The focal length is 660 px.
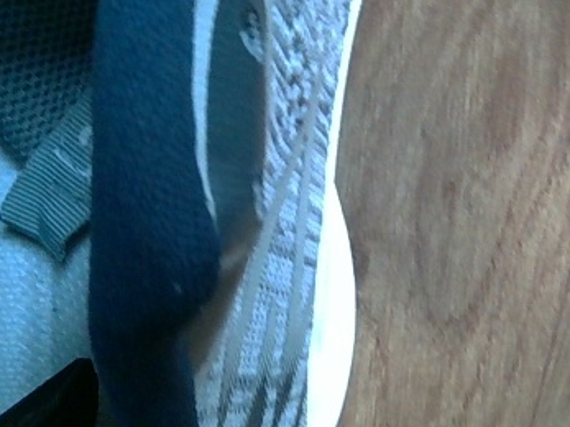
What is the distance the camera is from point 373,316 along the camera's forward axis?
166 mm

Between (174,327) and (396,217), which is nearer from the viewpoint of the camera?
(174,327)

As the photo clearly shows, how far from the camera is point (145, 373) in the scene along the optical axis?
60 millimetres

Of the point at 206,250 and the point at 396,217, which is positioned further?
the point at 396,217

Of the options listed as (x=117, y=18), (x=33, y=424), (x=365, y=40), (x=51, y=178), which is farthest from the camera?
(x=365, y=40)

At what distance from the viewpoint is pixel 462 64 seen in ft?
0.489

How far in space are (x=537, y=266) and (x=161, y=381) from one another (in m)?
0.121

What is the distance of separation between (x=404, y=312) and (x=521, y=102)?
58 mm

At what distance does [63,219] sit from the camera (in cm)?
11.0

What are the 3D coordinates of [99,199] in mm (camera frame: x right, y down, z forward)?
(-16, -1, 58)

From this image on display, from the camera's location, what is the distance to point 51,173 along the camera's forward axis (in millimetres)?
109

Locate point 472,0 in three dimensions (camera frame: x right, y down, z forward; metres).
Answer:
(0.042, -0.048, 0.146)

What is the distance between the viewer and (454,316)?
0.163m

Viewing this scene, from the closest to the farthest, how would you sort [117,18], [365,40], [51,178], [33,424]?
[117,18] < [33,424] < [51,178] < [365,40]

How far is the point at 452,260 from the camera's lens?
6.28 inches

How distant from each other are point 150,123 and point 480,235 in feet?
0.386

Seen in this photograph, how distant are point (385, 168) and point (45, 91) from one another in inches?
3.16

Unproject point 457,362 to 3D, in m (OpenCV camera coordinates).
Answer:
(0.045, 0.038, 0.166)

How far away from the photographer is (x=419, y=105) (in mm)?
152

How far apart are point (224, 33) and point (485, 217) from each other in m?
0.113

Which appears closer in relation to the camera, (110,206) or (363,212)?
(110,206)

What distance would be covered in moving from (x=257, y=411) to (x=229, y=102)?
4.4 cm

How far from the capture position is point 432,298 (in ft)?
0.533
